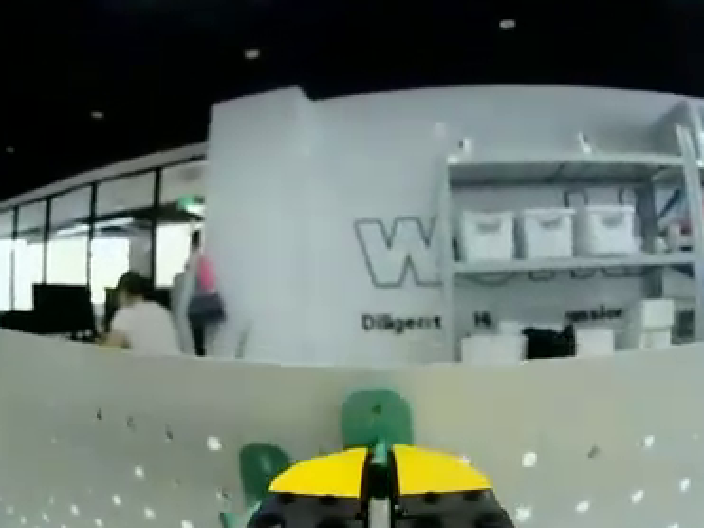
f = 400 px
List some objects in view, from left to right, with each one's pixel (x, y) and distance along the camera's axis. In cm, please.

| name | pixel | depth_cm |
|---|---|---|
| black computer monitor | [57, 308] | 208.8 |
| green object | [378, 420] | 13.4 |
| white storage bin | [477, 348] | 205.6 |
| white storage bin | [486, 236] | 198.0 |
| white storage bin | [547, 234] | 193.4 |
| grey metal shelf | [591, 168] | 207.8 |
| white box | [594, 340] | 195.0 |
| white storage bin | [600, 230] | 183.3 |
| white box | [659, 312] | 189.7 |
| grey metal shelf | [674, 259] | 179.0 |

